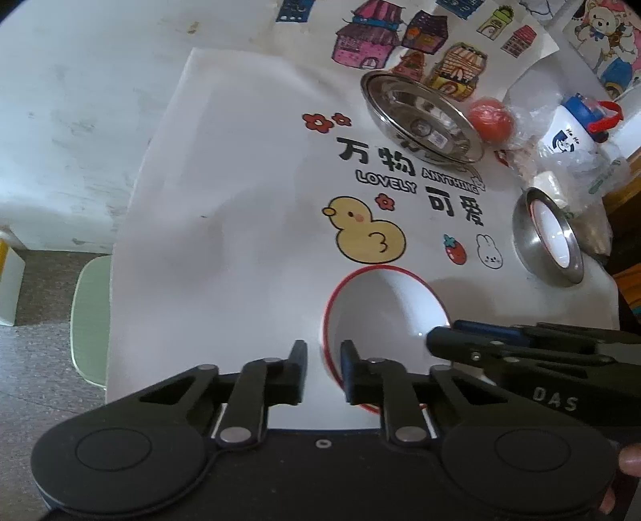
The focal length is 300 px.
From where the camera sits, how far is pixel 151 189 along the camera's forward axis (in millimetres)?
184

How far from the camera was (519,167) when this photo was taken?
348 mm

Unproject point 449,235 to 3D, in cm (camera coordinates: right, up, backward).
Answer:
(11.8, 3.8, -26.3)

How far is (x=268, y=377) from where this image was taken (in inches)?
3.83

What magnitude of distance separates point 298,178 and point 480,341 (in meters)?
0.177

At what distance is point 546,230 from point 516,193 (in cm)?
9.0

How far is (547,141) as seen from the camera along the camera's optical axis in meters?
0.348

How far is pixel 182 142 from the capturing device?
20.8cm

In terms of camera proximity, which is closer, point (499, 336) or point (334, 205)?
point (499, 336)

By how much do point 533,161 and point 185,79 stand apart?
459 millimetres

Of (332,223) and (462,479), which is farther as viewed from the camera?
(332,223)

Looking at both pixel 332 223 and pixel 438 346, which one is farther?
pixel 332 223

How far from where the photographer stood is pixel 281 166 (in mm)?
229

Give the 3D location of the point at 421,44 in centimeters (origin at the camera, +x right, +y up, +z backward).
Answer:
(12.6, 29.7, -28.5)

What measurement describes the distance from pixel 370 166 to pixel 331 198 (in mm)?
64

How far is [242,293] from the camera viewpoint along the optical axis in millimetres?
178

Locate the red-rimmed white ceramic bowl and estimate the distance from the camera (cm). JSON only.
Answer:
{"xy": [380, 316], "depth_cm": 17.8}

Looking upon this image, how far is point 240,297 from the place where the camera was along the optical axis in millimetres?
177
